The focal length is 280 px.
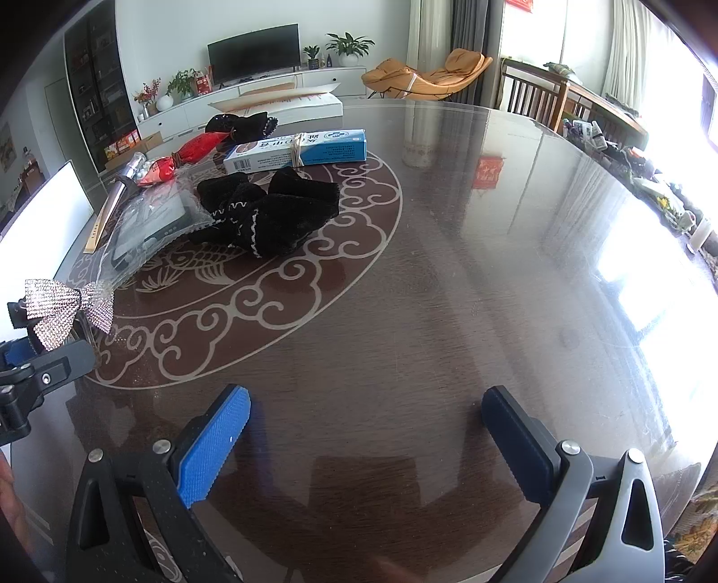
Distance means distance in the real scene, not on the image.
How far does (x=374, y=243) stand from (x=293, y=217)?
0.055m

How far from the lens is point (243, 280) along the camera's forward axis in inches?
6.06

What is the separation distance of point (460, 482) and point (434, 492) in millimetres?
11

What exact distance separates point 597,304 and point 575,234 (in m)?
0.082

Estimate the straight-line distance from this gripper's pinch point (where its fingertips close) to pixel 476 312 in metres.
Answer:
0.069

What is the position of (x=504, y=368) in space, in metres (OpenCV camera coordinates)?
(0.069, 0.030, 0.121)

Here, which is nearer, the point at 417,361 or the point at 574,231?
the point at 417,361

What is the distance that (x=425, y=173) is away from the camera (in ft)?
0.757

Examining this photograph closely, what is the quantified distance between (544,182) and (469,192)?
128mm

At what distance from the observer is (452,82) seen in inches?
55.36

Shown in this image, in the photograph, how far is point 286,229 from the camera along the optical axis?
0.141 meters

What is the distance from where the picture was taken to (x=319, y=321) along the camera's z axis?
13.7cm

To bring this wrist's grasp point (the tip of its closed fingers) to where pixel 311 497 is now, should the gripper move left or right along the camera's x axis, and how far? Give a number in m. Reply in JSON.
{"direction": "left", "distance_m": 0.022}

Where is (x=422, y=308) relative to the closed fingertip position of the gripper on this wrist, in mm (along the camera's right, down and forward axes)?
(29, -36, 13)

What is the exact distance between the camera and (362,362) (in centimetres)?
12.5

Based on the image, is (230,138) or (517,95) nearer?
(230,138)

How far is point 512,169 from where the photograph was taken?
0.255 meters

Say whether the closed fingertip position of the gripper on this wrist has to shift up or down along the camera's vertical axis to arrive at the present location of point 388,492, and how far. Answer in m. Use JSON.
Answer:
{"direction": "down", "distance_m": 0.036}

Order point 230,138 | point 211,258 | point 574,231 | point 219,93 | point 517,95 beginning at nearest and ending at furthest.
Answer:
point 211,258 < point 574,231 < point 230,138 < point 517,95 < point 219,93

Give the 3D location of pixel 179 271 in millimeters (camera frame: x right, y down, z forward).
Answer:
(-127, -25, 160)

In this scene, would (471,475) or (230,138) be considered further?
(230,138)

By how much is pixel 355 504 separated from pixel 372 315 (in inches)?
3.52

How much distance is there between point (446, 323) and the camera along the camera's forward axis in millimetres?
136

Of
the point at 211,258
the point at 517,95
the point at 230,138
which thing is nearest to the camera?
the point at 211,258

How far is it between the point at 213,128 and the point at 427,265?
352 millimetres

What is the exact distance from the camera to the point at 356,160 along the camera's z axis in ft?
0.778

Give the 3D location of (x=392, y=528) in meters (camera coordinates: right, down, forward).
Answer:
(0.011, 0.086, 0.082)
